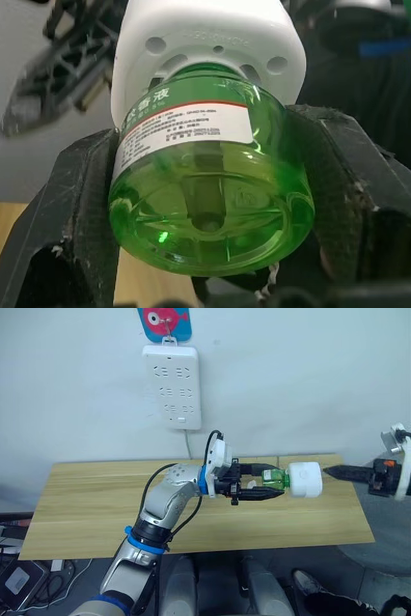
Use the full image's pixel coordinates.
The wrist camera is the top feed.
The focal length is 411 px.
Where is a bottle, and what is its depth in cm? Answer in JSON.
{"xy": [205, 179], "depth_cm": 8.1}
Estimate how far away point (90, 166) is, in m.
0.082
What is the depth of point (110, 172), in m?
0.091
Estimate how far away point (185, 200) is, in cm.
8.4
